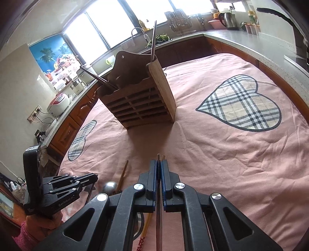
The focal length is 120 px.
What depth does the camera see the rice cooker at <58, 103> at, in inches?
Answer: 37.5
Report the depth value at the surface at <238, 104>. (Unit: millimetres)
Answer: 207
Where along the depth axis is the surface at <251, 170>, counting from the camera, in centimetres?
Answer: 12.3
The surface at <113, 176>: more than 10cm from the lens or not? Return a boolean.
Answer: True
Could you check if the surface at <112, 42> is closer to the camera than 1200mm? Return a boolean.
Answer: False
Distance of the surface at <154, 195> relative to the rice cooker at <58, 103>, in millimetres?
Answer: 1446
